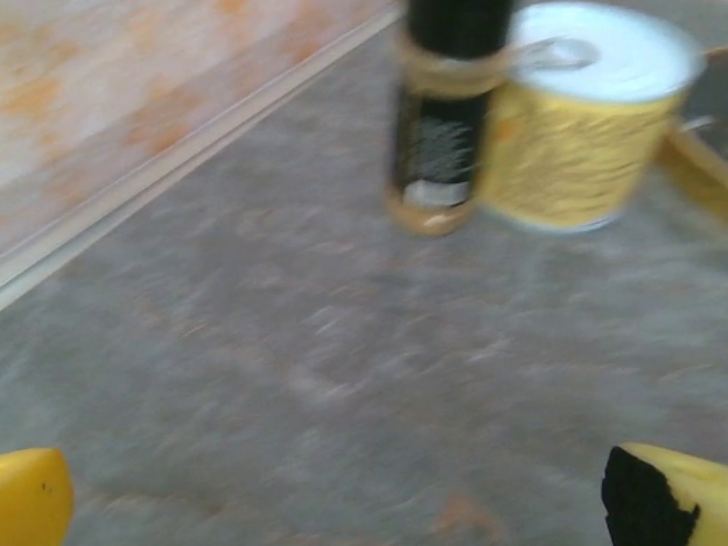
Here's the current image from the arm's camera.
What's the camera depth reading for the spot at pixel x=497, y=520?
About 0.155 m.
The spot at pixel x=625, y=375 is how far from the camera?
About 0.190 m.
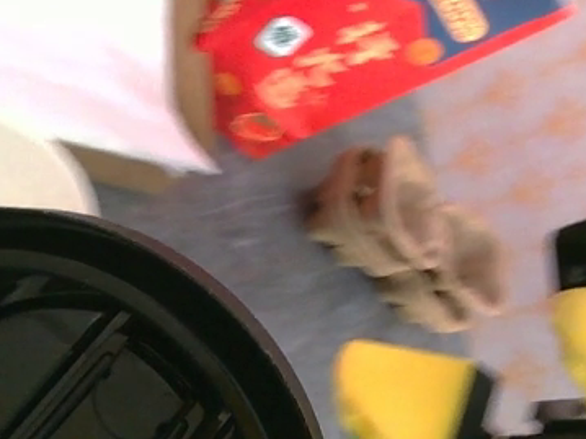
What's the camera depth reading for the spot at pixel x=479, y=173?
About 0.841 m.
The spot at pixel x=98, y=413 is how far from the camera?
About 0.104 m.
